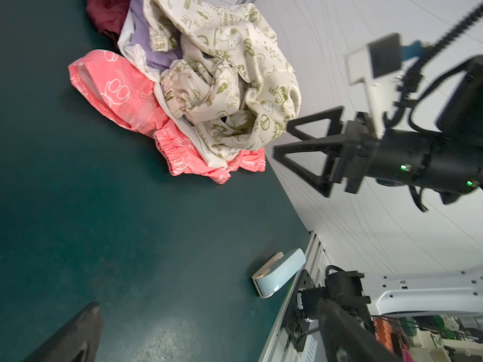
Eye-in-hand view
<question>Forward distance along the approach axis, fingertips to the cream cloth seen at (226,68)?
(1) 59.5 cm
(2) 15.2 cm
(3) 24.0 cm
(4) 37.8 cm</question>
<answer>(4) 37.8 cm</answer>
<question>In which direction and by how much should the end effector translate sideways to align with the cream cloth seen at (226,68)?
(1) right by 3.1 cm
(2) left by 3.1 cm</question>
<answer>(1) right by 3.1 cm</answer>
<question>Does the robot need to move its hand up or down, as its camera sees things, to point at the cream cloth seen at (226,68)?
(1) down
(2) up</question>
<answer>(2) up</answer>
